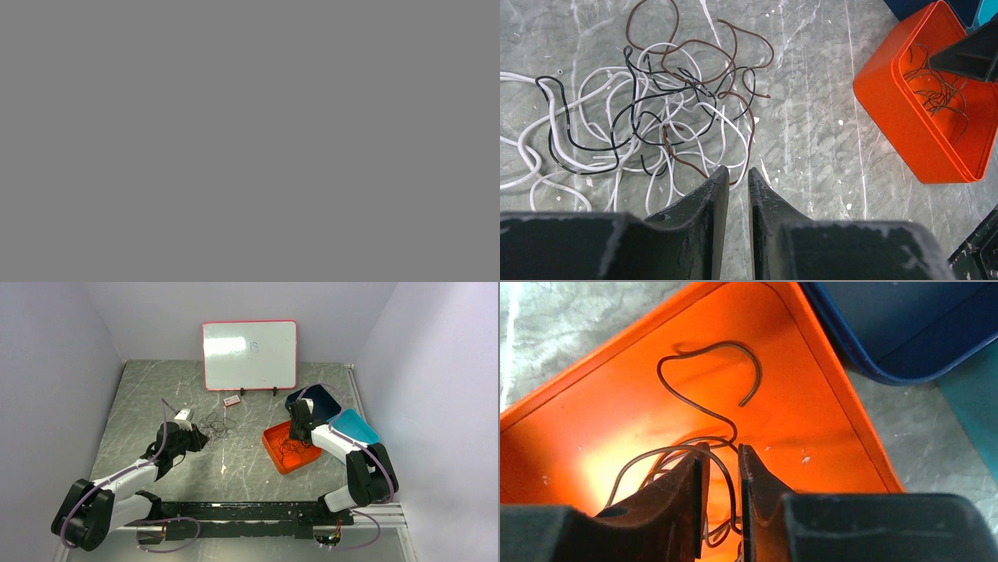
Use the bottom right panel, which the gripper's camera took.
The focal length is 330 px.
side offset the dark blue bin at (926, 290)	Right by 9.7 cm.
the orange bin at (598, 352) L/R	Left.
